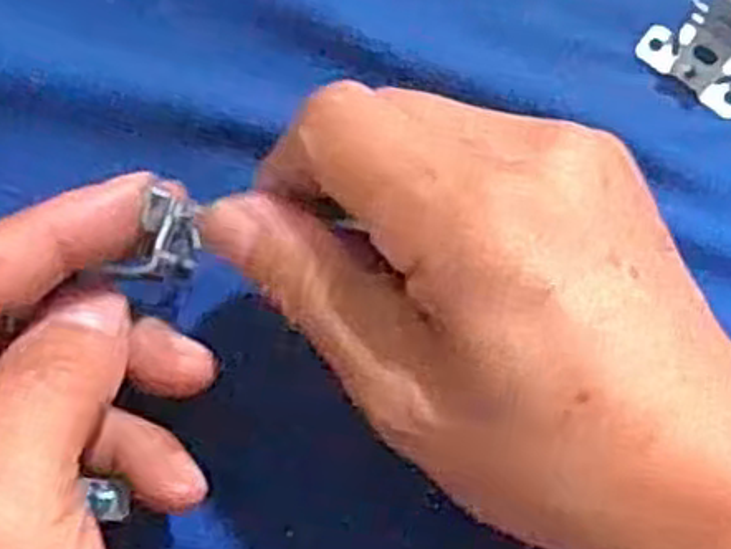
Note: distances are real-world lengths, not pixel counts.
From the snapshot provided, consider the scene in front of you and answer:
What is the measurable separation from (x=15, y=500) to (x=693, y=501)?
4.98 inches

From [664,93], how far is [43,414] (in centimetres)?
17.3

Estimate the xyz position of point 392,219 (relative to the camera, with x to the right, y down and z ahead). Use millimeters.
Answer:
(5, -11, 213)

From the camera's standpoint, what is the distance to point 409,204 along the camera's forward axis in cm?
21.1

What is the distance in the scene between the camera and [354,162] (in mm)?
219

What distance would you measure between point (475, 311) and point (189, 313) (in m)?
0.111

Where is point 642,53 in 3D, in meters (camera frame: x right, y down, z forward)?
(0.076, -0.061, 0.292)

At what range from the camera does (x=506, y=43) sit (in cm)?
29.8

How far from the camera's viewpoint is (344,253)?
0.232 m

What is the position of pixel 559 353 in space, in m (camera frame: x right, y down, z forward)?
(0.037, 0.015, 0.207)

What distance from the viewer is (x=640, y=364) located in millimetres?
210

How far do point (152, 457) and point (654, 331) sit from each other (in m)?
0.119

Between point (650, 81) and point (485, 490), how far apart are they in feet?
0.421

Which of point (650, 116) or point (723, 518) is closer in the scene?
point (723, 518)

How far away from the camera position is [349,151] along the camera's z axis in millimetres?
219

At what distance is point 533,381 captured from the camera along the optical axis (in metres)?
0.208

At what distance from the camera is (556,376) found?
0.207 m

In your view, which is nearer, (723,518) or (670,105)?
(723,518)

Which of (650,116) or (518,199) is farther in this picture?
(650,116)

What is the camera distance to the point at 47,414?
0.755 feet
